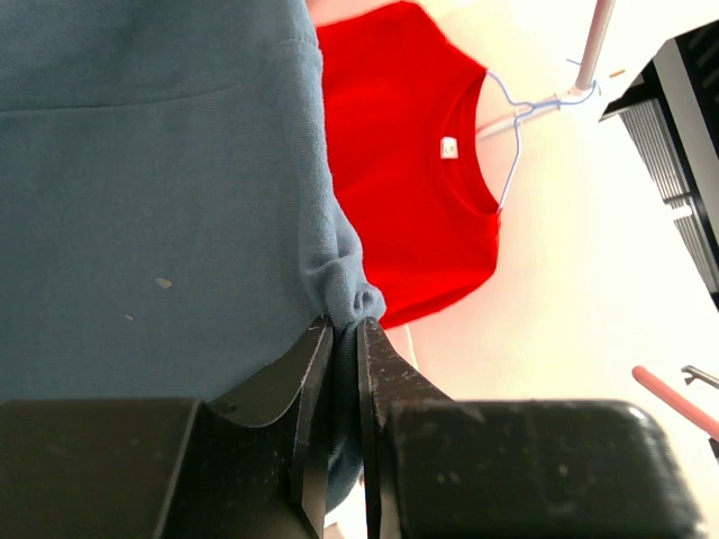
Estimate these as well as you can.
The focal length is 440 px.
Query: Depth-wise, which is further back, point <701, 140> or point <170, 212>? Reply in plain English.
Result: Point <701, 140>, it's more distant.
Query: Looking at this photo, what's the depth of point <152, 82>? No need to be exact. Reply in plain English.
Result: Around 21 cm.
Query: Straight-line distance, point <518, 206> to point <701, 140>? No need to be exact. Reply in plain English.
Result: I'd say 281 cm.
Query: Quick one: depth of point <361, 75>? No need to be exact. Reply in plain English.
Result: Looks like 61 cm.
